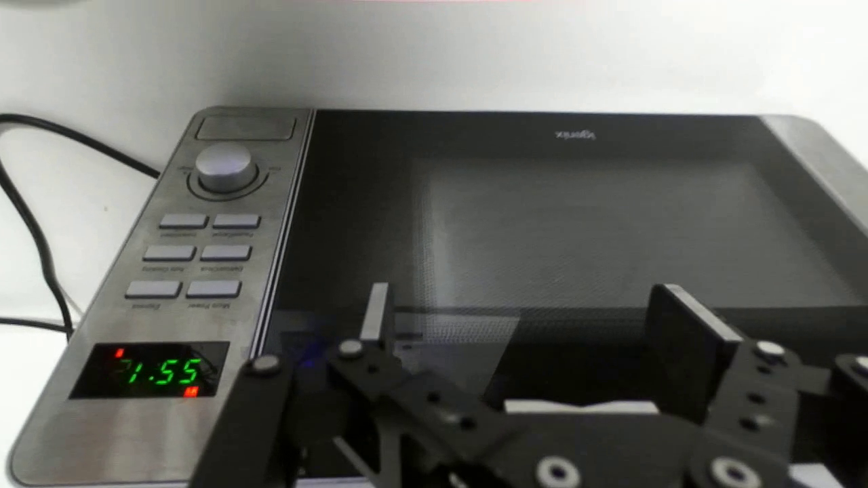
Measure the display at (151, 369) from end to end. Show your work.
True size ≈ 5.4 cm
Edges: (82, 370), (221, 369)
Size in pixels = √((221 - 82)² + (370 - 369)²) = 139 px
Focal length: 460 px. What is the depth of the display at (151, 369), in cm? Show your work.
Depth = focal length × true size / size in pixels = 460 × 5.4 / 139 = 17.9 cm
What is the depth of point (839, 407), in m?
0.104
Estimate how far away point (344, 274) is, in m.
0.229
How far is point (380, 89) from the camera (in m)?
0.331
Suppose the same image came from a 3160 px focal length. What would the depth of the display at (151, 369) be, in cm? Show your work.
Depth = focal length × true size / size in pixels = 3160 × 5.4 / 139 = 122.8 cm
